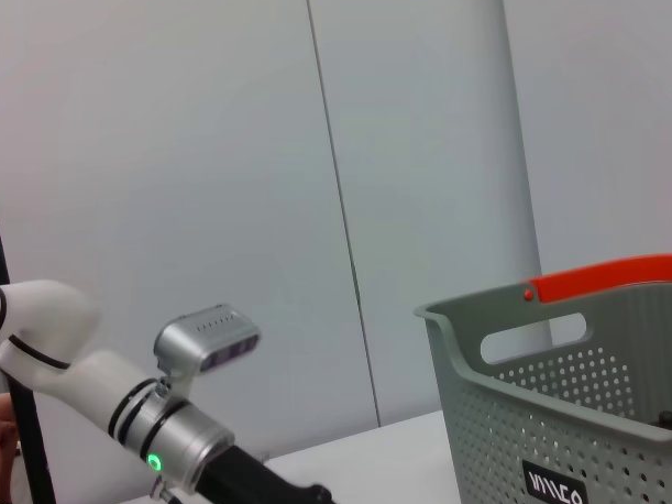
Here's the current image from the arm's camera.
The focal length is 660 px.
Prompt: Work out how far pixel (571,64) is from the camera's viewpoint. (Unit: inches) Tell me briefly.
Response: Depth: 30.9 inches.

Prompt: distance camera pixel (449,419)
(Unit: inches) Tell me briefly.
Response: It's roughly 19.8 inches from the lens.

Prompt: Distance from pixel (639,295) to pixel (449,419) in inches? Tell me briefly.
Response: approx 8.9 inches

Prompt: Is it pixel (134,189) or pixel (59,316) that's farther from the camera? Tell me briefly.
Response: Farther: pixel (134,189)

Prompt: I'd like the distance from the camera to pixel (239,492). (Unit: inches) Tell me briefly.
Response: It's about 17.5 inches away.

